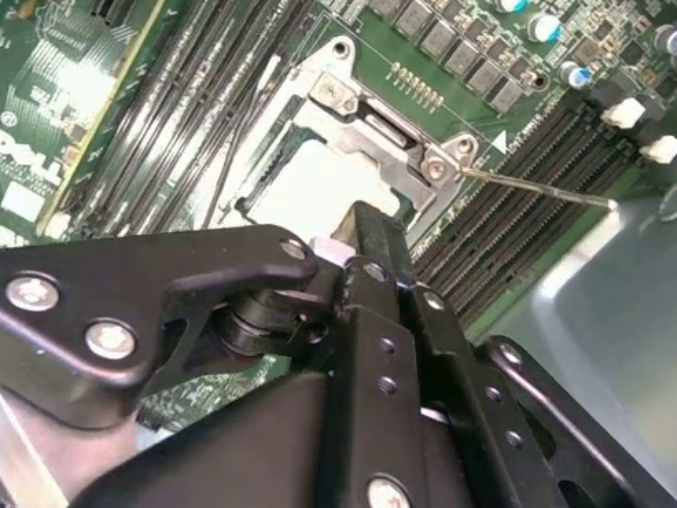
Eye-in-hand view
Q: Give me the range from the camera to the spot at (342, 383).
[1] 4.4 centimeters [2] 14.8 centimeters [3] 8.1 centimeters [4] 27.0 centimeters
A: 3
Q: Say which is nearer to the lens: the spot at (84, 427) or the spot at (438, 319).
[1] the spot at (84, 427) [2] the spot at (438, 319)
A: 1
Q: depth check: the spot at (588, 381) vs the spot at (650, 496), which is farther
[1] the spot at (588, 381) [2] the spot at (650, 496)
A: 1
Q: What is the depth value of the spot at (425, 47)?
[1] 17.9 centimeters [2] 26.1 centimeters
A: 1
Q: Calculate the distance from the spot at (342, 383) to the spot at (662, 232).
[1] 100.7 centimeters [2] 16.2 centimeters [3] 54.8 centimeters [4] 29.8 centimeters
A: 2
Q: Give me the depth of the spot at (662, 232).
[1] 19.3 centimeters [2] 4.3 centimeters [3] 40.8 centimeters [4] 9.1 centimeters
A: 1
